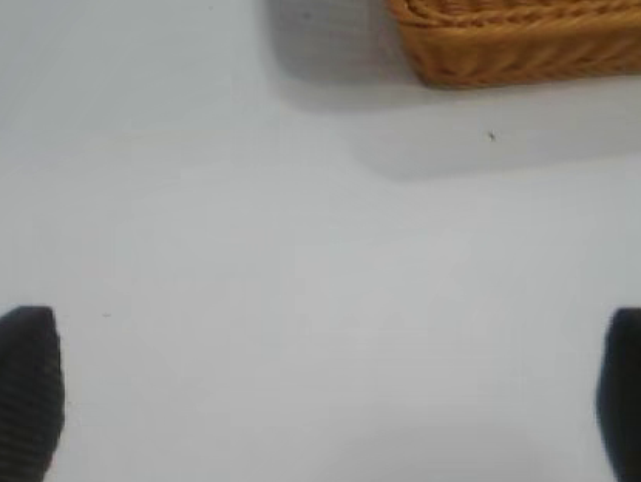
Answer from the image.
The camera sees the spot at pixel column 481, row 363 at a depth of 352 millimeters.
The range from the camera to the spot at pixel column 244, row 8 is 471 millimeters.
The spot at pixel column 234, row 227 sits 389 millimeters from the camera.
The estimated depth of the spot at pixel column 283, row 135 from the camera is 419 millimeters.
Relative to the camera, the spot at pixel column 90, row 20 sits at a depth of 462 millimeters.
The spot at pixel column 419, row 17 lies at roughly 362 millimeters from the camera.
